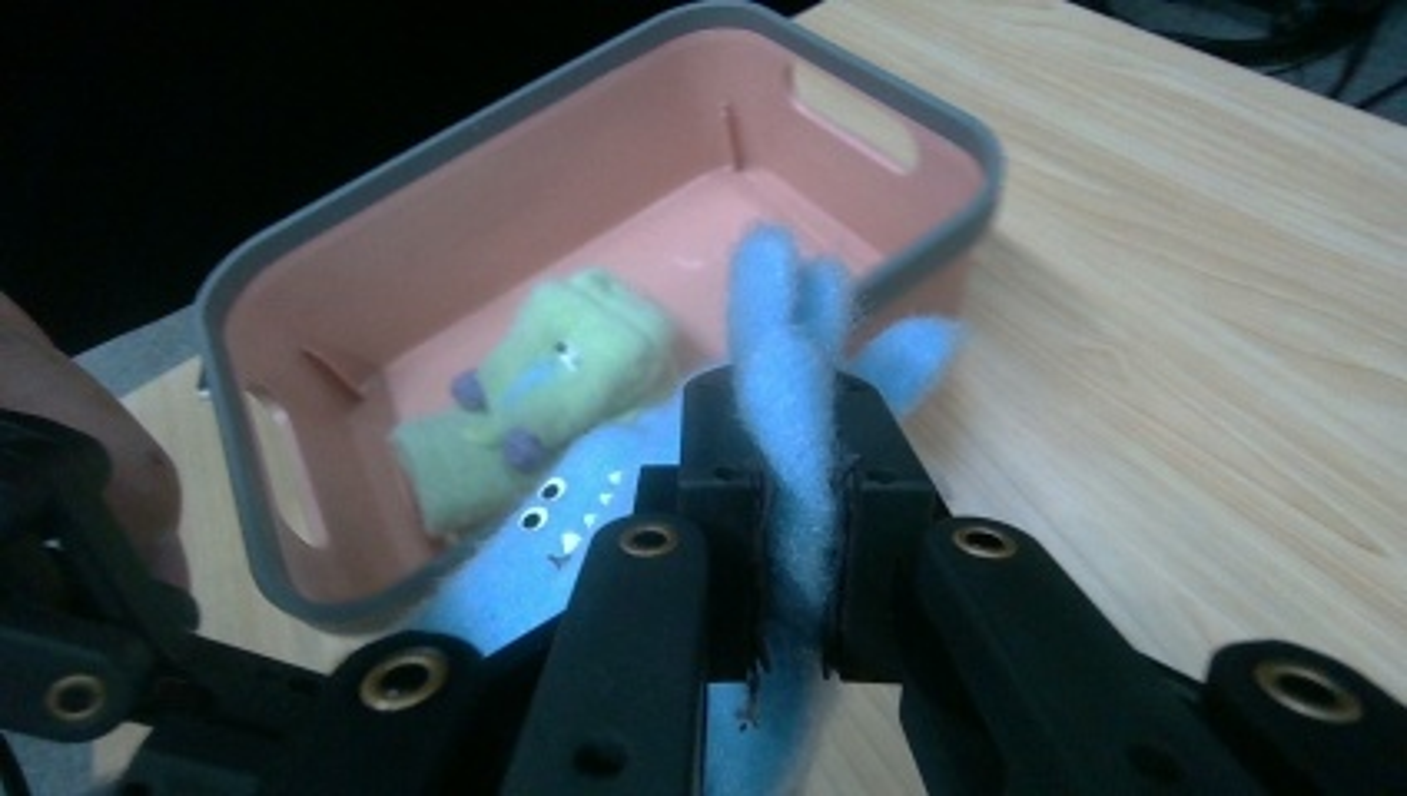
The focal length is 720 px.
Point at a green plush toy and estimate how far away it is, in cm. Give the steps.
Position in the image: (579, 363)
Endpoints: (411, 479), (648, 302)
Span in the image = √((648 - 411)² + (479 - 302)²) = 296 px
Actual span ≈ 11.1 cm
Distance = focal length · actual span / span in the image = 720 · 11.1 / 296 = 27.0 cm
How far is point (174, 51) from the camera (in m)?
0.721
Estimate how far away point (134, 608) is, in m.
0.085
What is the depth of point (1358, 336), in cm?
26.9
